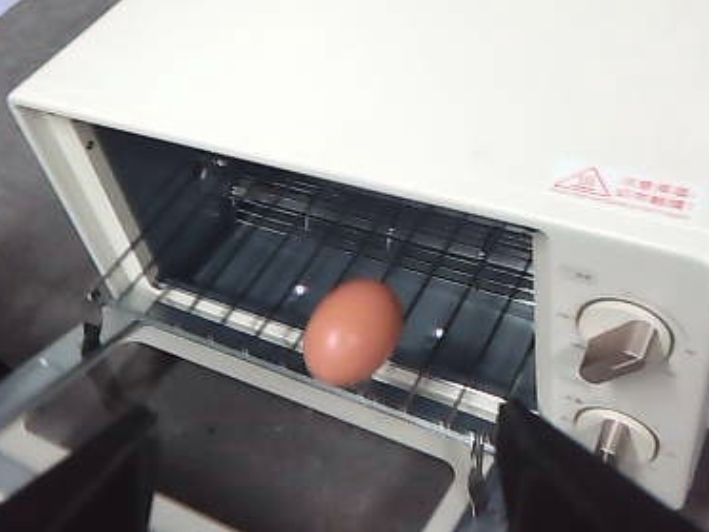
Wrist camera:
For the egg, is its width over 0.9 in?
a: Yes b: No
a
